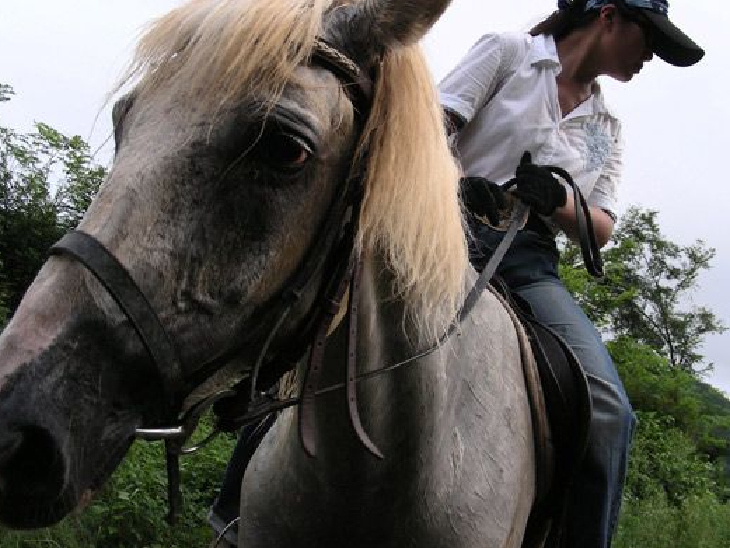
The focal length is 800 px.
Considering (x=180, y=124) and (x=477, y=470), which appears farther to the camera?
(x=477, y=470)

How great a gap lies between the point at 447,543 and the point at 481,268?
44.8 inches

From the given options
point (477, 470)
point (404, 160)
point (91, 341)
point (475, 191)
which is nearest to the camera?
point (91, 341)

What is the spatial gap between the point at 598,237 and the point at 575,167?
0.31 m

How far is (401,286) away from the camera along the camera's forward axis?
2.08 metres

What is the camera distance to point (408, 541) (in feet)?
7.27

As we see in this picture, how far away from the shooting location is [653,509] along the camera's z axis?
7.37m

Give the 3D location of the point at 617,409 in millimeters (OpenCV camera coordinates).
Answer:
(861, 464, 2717)

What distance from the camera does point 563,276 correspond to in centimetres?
1099

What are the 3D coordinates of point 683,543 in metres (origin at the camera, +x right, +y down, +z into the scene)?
(2.64, 2.24, 6.64)

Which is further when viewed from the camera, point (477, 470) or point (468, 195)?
point (468, 195)

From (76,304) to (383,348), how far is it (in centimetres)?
90

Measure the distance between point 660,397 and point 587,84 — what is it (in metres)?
12.2

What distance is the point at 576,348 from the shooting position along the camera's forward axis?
2.84 metres

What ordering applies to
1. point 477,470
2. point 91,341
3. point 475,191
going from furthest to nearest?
1. point 475,191
2. point 477,470
3. point 91,341

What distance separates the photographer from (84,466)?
150cm

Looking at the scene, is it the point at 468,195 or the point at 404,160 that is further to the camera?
the point at 468,195

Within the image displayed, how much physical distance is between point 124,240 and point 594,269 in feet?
6.98

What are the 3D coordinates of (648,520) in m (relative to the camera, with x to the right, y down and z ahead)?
(2.48, 2.16, 7.00)

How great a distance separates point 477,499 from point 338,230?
932 mm

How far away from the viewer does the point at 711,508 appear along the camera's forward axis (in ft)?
26.0

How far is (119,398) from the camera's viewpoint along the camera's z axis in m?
1.55

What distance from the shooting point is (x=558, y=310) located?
2.99m
